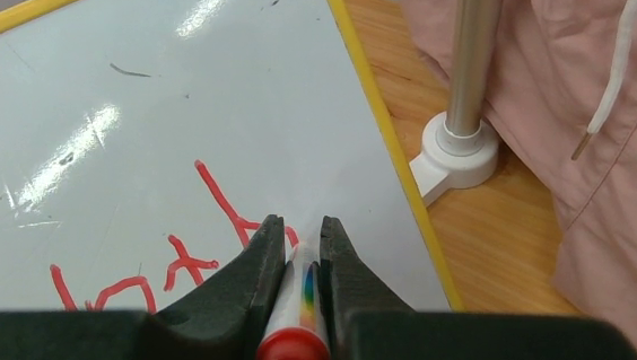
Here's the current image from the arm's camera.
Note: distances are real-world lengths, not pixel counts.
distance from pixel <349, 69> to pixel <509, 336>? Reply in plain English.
Pixel <349, 69> and pixel <509, 336> sit about 15.0 cm from each other.
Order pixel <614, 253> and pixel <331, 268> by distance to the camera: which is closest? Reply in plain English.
Of the two, pixel <614, 253> and pixel <331, 268>, the one nearest the camera is pixel <331, 268>.
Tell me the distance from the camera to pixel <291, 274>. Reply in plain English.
Pixel <291, 274> sits 11.3 cm from the camera.
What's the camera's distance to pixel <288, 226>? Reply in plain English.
From the lens, pixel <288, 226> is about 18.6 cm away.
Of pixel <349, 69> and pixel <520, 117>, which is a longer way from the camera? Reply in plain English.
Comparing how far pixel <349, 69> and pixel <520, 117> are from the camera, the farther is pixel <520, 117>.
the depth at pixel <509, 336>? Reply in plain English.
Looking through the camera, pixel <509, 336> is about 3.4 cm away.
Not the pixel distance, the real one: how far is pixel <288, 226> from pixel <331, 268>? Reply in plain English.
The segment joining pixel <288, 226> and pixel <331, 268> has a length of 8.4 cm.
